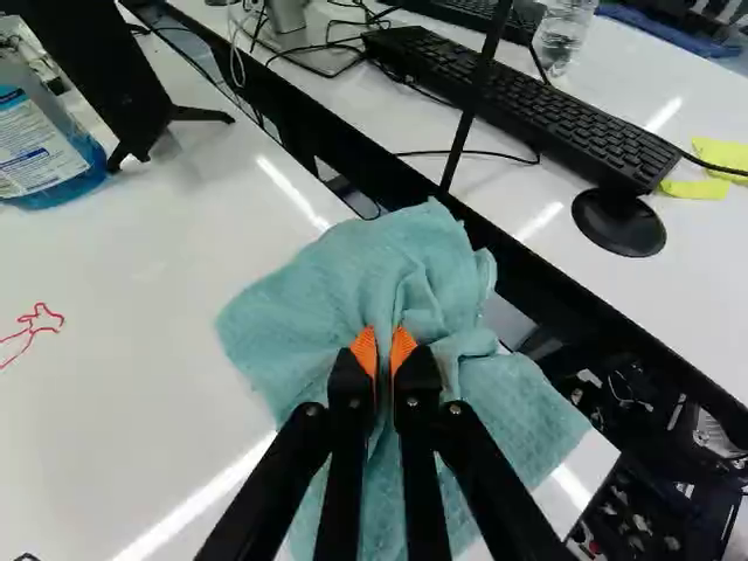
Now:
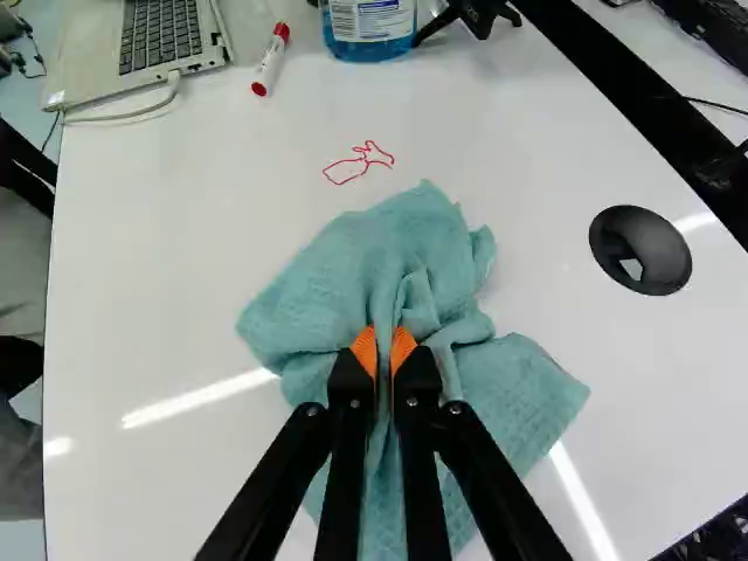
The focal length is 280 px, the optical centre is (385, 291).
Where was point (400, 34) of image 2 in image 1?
[76, 171]
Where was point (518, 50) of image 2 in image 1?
[229, 149]
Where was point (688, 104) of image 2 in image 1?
[398, 159]
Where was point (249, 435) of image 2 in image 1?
out of view
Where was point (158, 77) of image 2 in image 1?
out of view
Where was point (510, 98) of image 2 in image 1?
[211, 206]
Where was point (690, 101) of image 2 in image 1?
[400, 156]
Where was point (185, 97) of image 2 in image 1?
out of view
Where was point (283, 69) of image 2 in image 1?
out of view
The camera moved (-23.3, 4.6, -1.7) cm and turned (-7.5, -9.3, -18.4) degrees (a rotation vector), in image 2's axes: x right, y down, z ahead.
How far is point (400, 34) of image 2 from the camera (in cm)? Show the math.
Same point in image 1: (76, 171)
Lens distortion: too large to triangulate
Estimated depth ~ 31.6 cm
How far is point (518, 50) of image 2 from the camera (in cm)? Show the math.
Same point in image 1: (229, 149)
Lens distortion: small
Without the rotation = (229, 149) rotated by (7.5, 9.3, 18.4) degrees = (331, 73)
Parallax in x = 331 - 518 = -187 px
Pixels from centre = 331 - 385 = -54 px
Depth = (focal length * move right - pixels from centre * move ahead) / parallax = (280 * (-23.3) - (-54) * (-1.7)) / (-187) = (-6524 - 91.8) / (-187) = -6615.8 / (-187) = 35.4 cm
